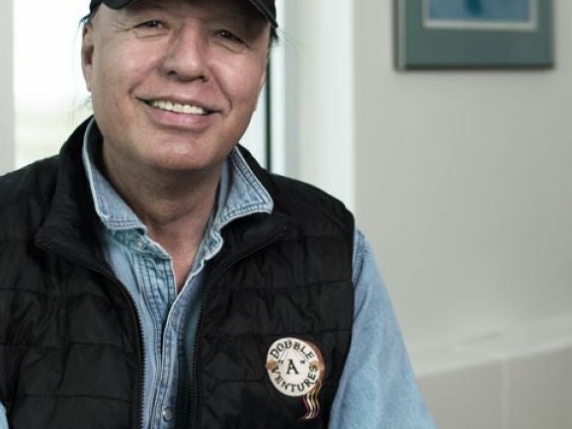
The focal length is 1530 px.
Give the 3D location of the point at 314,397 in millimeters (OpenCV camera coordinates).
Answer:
(32, 204, 1699)

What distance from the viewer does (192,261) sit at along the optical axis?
67.7 inches

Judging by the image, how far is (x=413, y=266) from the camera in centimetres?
324

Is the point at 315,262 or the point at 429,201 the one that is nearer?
the point at 315,262

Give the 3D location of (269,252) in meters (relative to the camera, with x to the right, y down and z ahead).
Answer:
(-0.02, 0.04, 1.74)

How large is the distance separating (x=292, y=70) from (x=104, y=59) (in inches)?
60.6

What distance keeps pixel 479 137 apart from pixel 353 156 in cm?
44

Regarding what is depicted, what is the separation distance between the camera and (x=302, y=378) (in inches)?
66.6

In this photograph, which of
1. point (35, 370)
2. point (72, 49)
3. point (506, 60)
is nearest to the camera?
point (35, 370)

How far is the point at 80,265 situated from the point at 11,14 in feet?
3.16

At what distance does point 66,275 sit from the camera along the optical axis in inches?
63.8

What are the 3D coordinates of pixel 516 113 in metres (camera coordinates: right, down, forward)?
(0.53, -0.23, 3.51)

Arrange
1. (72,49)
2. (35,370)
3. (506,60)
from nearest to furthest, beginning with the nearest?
(35,370)
(72,49)
(506,60)

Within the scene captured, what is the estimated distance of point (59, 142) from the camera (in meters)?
2.83

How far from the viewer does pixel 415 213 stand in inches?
128

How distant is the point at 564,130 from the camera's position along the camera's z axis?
365cm

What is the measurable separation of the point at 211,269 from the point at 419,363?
4.92ft

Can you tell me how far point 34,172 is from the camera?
1.72m

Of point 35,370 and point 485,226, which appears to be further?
point 485,226

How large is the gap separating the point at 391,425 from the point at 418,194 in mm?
1544

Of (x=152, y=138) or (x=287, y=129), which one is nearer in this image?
(x=152, y=138)

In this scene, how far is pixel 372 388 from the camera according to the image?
1.74m

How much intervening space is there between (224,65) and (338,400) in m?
0.40
